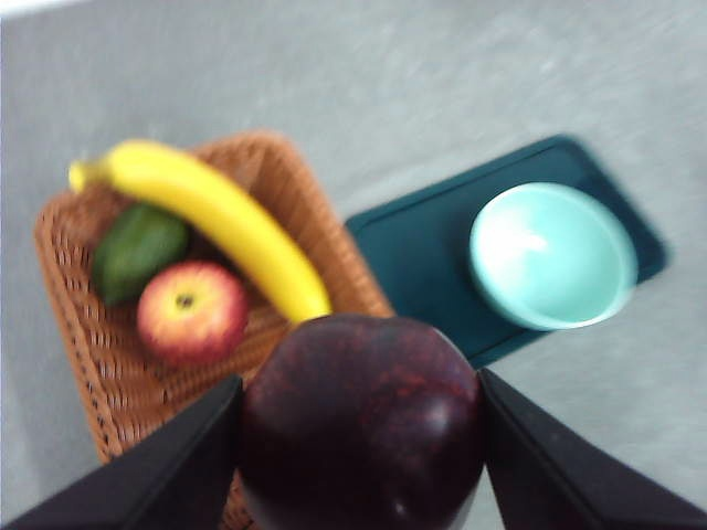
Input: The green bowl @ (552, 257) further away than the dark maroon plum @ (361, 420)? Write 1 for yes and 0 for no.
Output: 1
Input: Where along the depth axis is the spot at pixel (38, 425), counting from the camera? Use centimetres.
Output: approximately 35.1 centimetres
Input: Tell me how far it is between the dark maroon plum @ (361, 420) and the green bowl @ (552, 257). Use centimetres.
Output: approximately 38.4 centimetres
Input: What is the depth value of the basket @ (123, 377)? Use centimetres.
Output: approximately 33.1 centimetres
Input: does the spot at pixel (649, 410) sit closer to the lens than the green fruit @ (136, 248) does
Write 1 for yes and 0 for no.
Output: 0
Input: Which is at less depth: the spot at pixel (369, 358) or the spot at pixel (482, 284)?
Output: the spot at pixel (369, 358)
